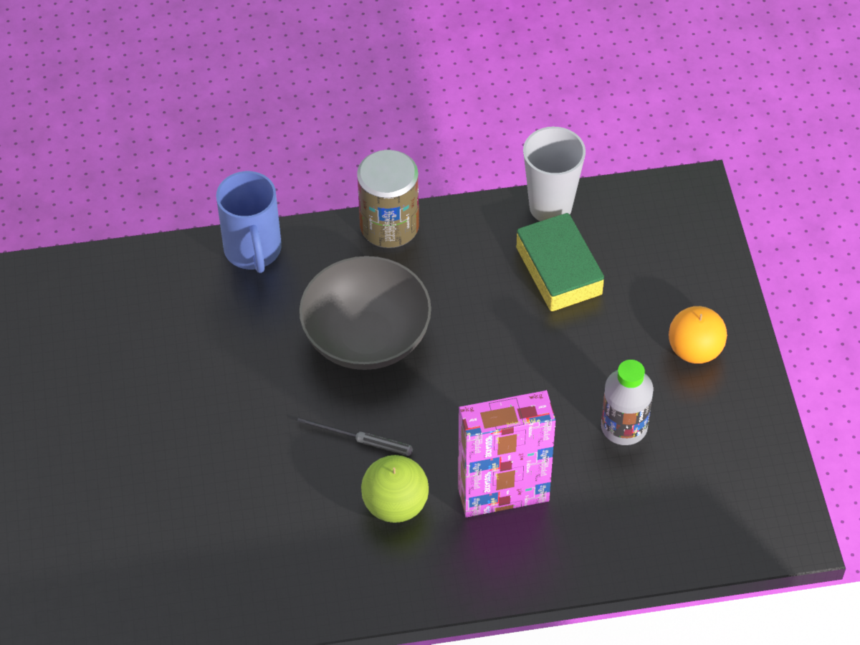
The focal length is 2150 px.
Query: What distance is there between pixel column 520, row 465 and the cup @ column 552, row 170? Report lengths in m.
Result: roughly 0.47 meters
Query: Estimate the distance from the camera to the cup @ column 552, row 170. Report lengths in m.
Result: roughly 2.69 meters
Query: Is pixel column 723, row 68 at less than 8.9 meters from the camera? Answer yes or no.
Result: yes
